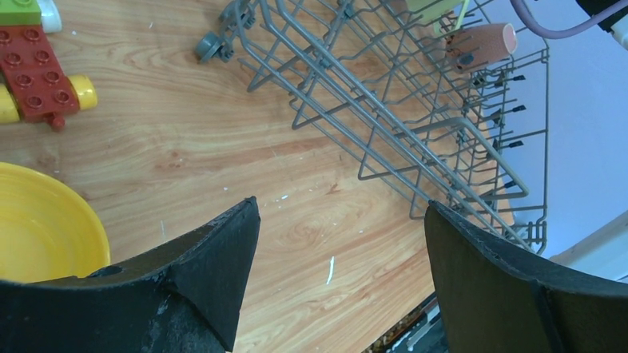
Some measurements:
Robot, how far are your fingertips from the yellow bowl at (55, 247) (cm)? 18.8 centimeters
